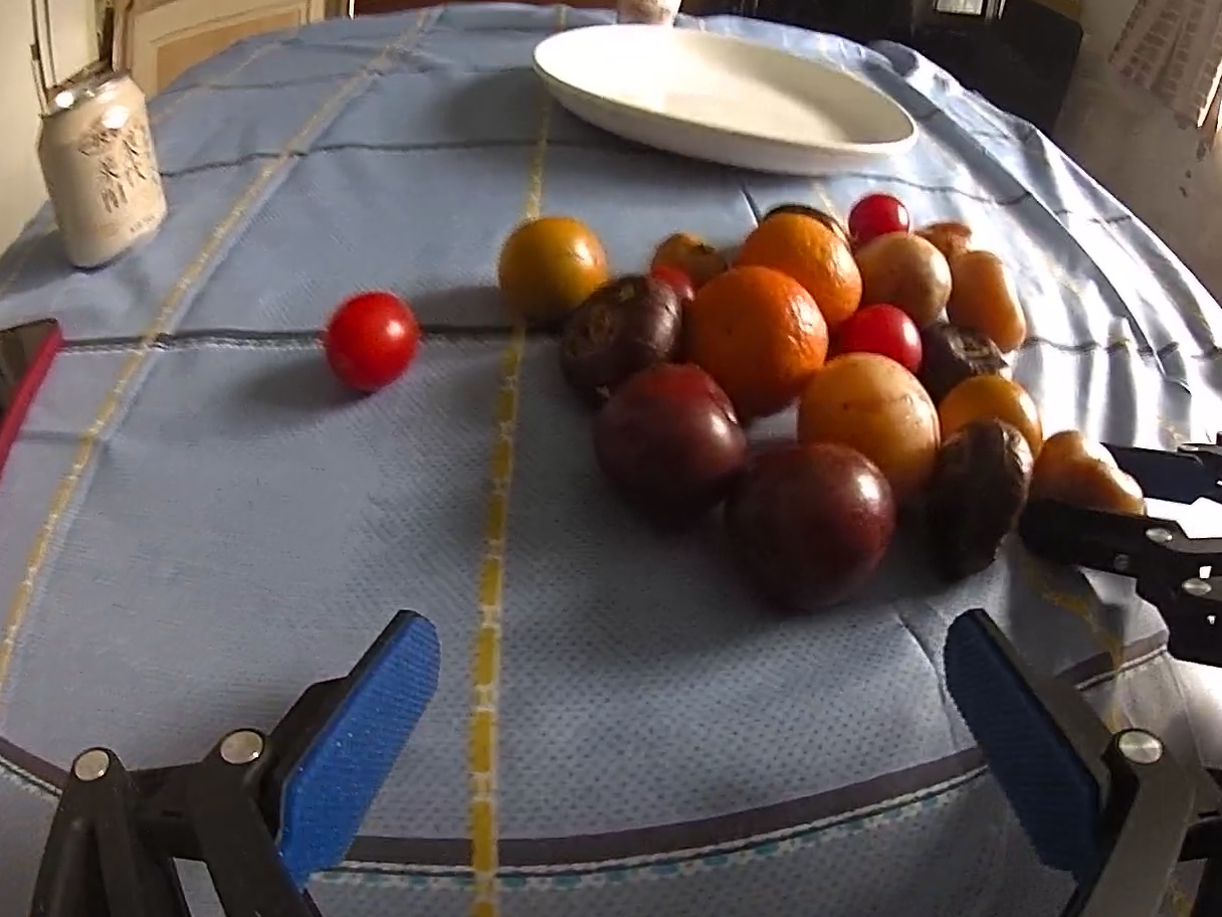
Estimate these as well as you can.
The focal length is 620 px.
Between the tomato at pixel (373,338) and the dark purple fruit at pixel (808,511), the bigger one in real life is the dark purple fruit.
Carrying the tomato at pixel (373,338) to the white plate at pixel (696,94) means a horizontal move to the right in the frame.
The horizontal direction the dark purple fruit at pixel (808,511) must move in the image to reach the tomato at pixel (373,338) is left.
the dark purple fruit at pixel (808,511) is the destination; in depth from the camera, the white plate at pixel (696,94) goes closer
